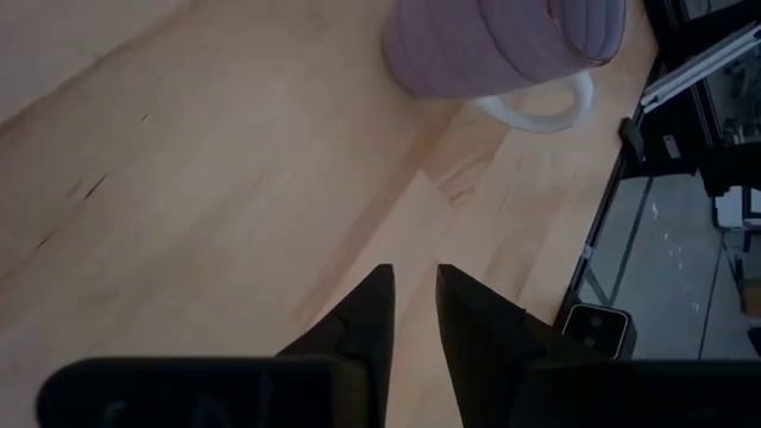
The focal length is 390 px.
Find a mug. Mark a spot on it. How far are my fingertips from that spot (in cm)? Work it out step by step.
Where the fingertips would meet: at (419, 285), depth: about 11.0 cm
Mug: at (500, 42), depth: about 18.3 cm
Ahead = object depth - fingertip depth = 18.3 - 11.0 = 7.3 cm
Right of the fingertips: about 4.6 cm
Down from the fingertips: about -10.3 cm
Straight-line distance = sqrt(ahead^2 + right^2 + down^2) = sqrt(7.3^2 + 4.6^2 + (-10.3)^2) = 13.4 cm
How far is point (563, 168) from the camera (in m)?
0.357
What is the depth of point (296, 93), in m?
0.197
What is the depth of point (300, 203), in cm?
19.7
